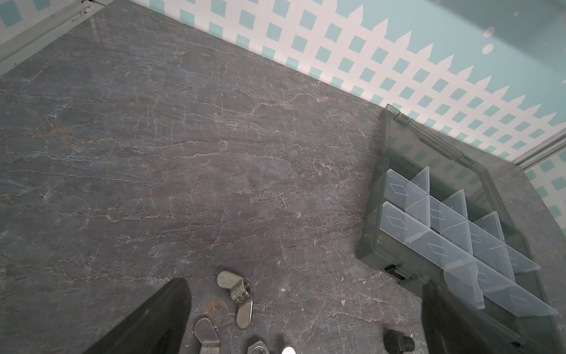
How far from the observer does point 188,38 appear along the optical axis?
45.5 centimetres

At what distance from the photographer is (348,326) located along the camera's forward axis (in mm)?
279

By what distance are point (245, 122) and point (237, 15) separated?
26.0cm

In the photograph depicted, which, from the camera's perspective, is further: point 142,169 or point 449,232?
point 449,232

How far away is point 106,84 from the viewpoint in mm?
344

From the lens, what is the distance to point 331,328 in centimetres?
27.3

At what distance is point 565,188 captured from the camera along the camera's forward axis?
590 mm

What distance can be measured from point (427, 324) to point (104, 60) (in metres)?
0.472

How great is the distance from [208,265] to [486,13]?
65.0 centimetres

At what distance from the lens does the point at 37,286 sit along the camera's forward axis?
0.727 ft

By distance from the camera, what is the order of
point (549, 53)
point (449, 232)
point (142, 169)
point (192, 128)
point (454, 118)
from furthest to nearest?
point (454, 118) → point (549, 53) → point (449, 232) → point (192, 128) → point (142, 169)

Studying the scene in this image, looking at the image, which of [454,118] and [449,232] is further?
[454,118]

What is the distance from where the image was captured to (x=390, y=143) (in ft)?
1.583

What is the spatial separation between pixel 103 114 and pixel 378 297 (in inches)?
16.54

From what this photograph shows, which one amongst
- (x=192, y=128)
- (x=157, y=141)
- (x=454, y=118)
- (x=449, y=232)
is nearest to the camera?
(x=157, y=141)

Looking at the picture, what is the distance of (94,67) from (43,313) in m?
0.294

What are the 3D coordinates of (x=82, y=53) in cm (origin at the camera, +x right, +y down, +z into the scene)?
(-29.0, -16.8, 35.8)

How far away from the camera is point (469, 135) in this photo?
651mm

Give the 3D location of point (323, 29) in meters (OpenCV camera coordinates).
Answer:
(0.089, -0.301, 0.488)

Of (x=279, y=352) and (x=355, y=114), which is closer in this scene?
(x=279, y=352)

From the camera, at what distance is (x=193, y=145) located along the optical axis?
337 mm

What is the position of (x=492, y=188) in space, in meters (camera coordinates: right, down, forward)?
(0.482, 0.025, 0.505)

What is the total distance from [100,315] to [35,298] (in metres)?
0.050
